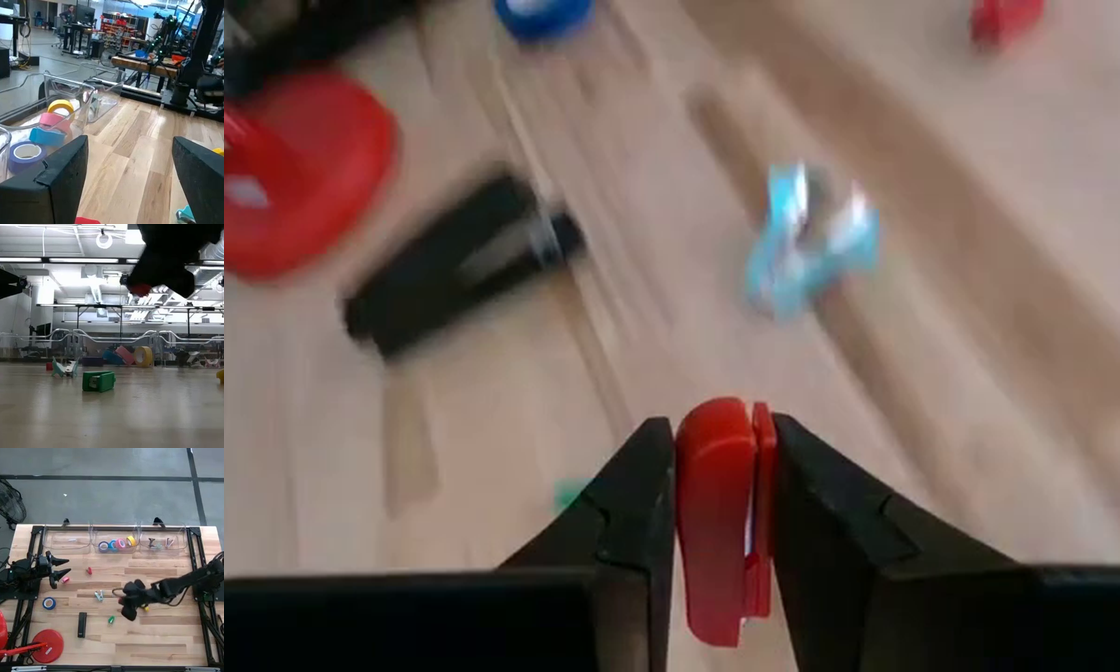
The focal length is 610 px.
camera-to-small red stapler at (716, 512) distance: 10 cm
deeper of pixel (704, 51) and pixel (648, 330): Pixel (704, 51)
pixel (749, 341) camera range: 26 cm
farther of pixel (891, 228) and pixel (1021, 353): Pixel (891, 228)
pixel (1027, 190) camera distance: 25 cm
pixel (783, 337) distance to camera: 26 cm
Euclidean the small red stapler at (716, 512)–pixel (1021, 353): 18 cm
